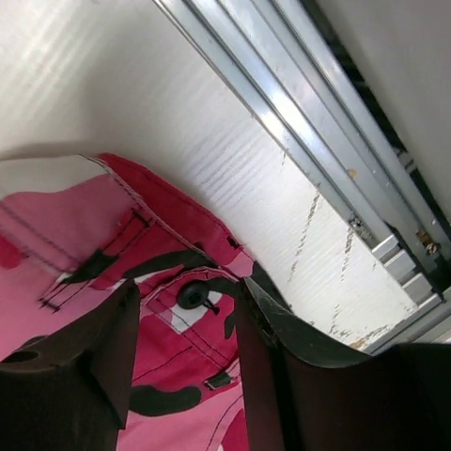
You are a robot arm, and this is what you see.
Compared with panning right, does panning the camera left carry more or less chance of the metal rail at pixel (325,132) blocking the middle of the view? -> less
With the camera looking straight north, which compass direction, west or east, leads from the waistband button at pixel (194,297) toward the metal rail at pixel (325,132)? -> east
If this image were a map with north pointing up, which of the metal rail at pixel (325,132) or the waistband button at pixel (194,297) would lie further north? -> the metal rail
